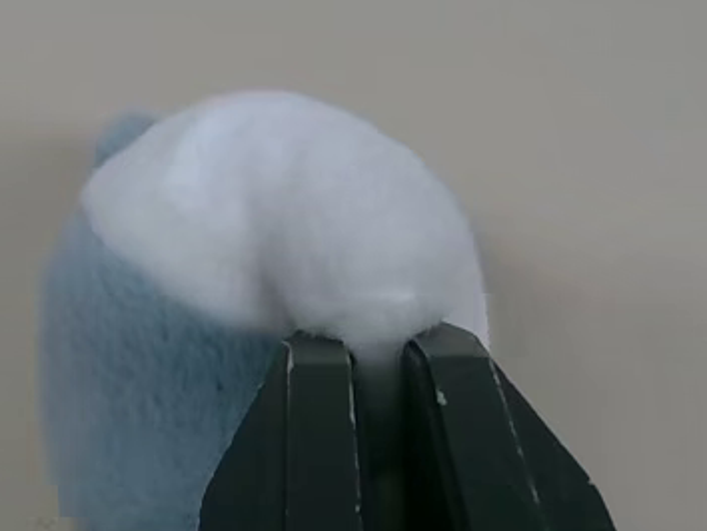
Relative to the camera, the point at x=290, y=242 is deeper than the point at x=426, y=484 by 2.2cm.
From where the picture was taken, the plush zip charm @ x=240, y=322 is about 9.6cm away.
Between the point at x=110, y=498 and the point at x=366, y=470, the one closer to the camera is the point at x=366, y=470.
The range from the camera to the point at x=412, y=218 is 9.5cm.
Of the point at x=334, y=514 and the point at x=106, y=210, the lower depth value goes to the point at x=334, y=514.
